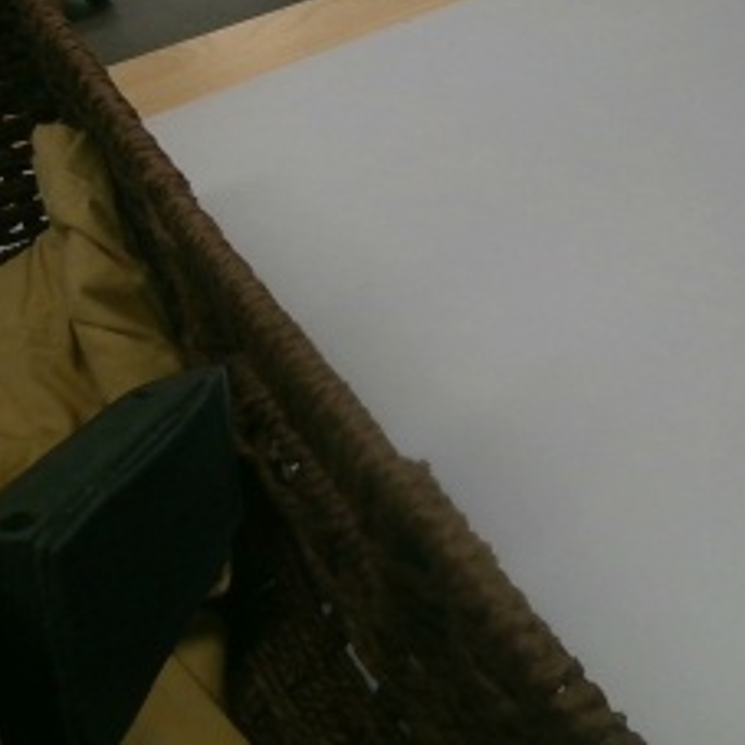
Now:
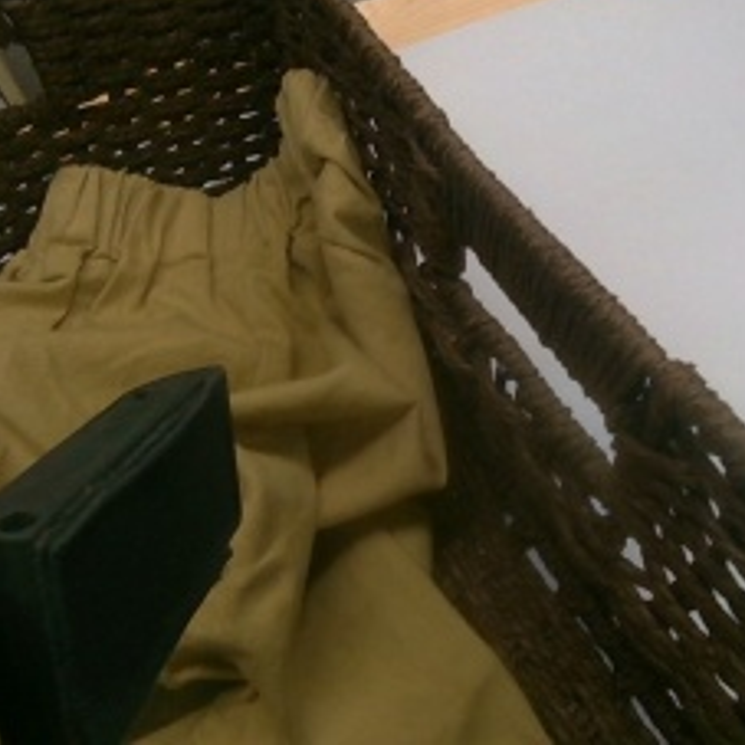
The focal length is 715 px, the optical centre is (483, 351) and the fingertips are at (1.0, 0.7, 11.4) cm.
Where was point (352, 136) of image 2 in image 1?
[113, 196]
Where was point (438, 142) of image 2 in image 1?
[166, 206]
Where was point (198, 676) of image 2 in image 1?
out of view
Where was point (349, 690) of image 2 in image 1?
out of view
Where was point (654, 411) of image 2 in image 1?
[383, 520]
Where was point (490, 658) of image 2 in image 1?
out of view
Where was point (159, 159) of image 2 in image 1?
out of view
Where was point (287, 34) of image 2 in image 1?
[50, 82]
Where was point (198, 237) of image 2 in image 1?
out of view
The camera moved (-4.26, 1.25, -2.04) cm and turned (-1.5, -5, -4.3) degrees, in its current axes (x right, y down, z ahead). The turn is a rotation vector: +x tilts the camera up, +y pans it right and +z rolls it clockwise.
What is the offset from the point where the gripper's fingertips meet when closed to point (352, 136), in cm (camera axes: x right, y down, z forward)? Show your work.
In image 1: (113, 196)
Lens distortion: small
Corrected for the turn = (113, 196) rotated by (1.5, 5, 4.3) degrees = (199, 159)
Disparity in x = 199 − 352 = -153 px
Pixels from centre = 199 − 483 = -284 px
Depth = (focal length × move right − pixels from centre × move ahead) ÷ disparity = (715 × (-4.26) − (-284) × (-2.04)) ÷ (-153) = (-3045.9 − 579.36) ÷ (-153) = -3625.26 ÷ (-153) = 23.7 cm
Right of the camera = (x − centre x) × depth ÷ focal length = (352 − 483) × 23.7 ÷ 715 = -4.3 cm
Down from the camera = (y − centre y) × depth ÷ focal length = (136 − 351) × 23.7 ÷ 715 = -7.1 cm
From the fingertips = (right, down, depth) − fingertips = (-4.3, -7.1, 23.7) − (1.0, 0.7, 11.4) = (-5.3, -7.8, 12.3) cm
If I closed now, would that point be between the fingertips? no
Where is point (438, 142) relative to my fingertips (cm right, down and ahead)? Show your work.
In image 1: (166, 206)
Lens distortion: small
Corrected for the turn = (166, 206) rotated by (1.5, 5, 4.3) degrees = (248, 171)
Disparity in x = 248 − 438 = -190 px
Pixels from centre = 248 − 483 = -235 px
Depth = (focal length × move right − pixels from centre × move ahead) ÷ disparity = (715 × (-4.26) − (-235) × (-2.04)) ÷ (-190) = (-3045.9 − 479.4) ÷ (-190) = -3525.3 ÷ (-190) = 18.6 cm
Right of the camera = (x − centre x) × depth ÷ focal length = (438 − 483) × 18.6 ÷ 715 = -1.2 cm
Down from the camera = (y − centre y) × depth ÷ focal length = (142 − 351) × 18.6 ÷ 715 = -5.4 cm
From the fingertips = (right, down, depth) − fingertips = (-1.2, -5.4, 18.6) − (1.0, 0.7, 11.4) = (-2.2, -6.1, 7.2) cm
If I closed now, would that point be between the fingertips? no
